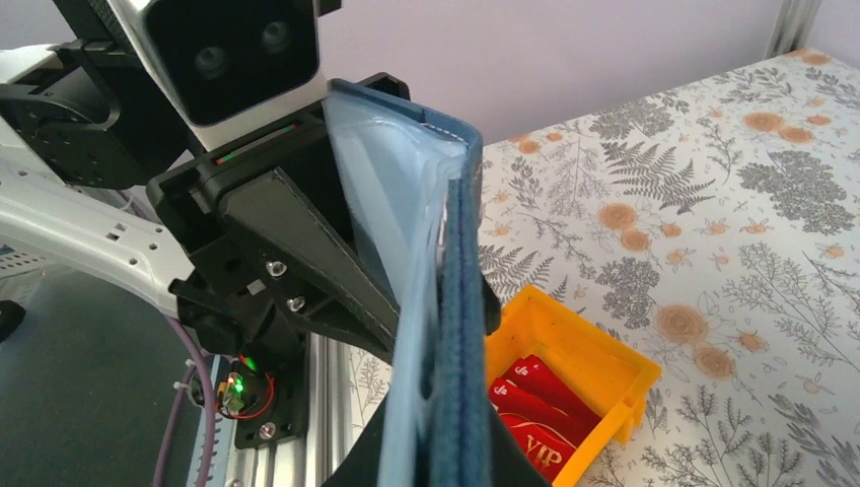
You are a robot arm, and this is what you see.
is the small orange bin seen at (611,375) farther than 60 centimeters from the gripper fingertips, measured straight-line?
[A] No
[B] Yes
[A]

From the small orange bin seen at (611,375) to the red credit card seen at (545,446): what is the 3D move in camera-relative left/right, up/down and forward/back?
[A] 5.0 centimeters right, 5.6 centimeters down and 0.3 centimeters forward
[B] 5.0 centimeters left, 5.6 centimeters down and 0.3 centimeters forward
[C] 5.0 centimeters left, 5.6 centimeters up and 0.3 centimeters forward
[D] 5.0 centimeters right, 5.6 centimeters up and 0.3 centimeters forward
[B]

